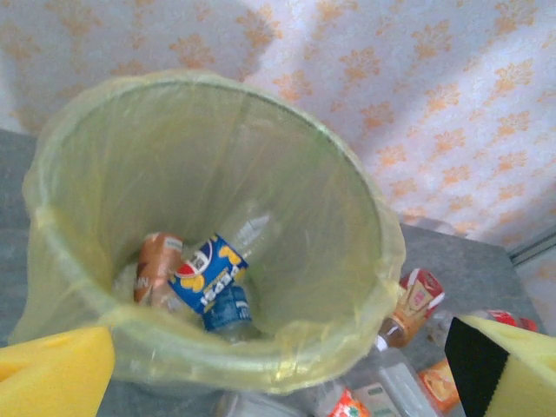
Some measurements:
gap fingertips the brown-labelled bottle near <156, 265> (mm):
364
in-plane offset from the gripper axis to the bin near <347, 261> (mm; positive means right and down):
+63, +108
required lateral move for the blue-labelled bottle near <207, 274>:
left
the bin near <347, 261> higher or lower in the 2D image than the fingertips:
higher
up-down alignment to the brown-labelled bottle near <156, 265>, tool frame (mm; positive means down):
+176
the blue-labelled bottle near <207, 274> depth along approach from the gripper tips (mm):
230
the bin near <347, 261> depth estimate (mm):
316
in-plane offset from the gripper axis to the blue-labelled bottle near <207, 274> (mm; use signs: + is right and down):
-76, +151
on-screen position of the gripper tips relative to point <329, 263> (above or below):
below
